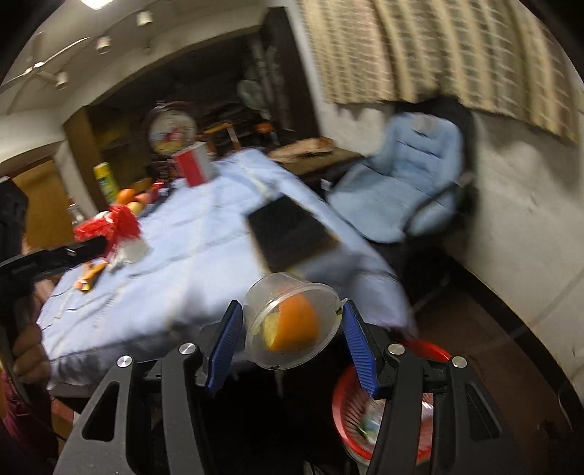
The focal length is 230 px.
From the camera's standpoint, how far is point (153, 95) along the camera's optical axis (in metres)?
3.001

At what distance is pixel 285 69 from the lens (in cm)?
144.4

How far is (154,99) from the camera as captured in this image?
3.174 meters

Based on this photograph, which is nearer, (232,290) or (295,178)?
(232,290)

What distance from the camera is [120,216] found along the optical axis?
6.36 inches

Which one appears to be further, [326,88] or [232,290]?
[326,88]

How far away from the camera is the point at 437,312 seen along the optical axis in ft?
2.853

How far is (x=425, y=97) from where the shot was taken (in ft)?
1.991

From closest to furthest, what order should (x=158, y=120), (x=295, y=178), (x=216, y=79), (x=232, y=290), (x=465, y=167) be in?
(x=232, y=290) < (x=295, y=178) < (x=465, y=167) < (x=158, y=120) < (x=216, y=79)

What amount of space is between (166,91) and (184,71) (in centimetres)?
64.0

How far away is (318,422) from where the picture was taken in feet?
1.752

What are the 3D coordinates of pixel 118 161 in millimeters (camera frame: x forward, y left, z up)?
(2194, 2392, 1197)

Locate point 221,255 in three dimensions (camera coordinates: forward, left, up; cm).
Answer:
(30.4, 10.2, -0.8)

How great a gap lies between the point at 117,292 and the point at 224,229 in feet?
0.781

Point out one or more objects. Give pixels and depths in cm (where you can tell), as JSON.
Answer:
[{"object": "red trash basket", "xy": [369, 413], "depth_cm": 32.6}, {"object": "blue padded chair", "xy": [397, 182], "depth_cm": 91.4}, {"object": "clear plastic cup", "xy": [288, 322]}]

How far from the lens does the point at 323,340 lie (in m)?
0.121

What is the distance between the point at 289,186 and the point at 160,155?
2.200ft

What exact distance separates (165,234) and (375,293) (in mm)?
443
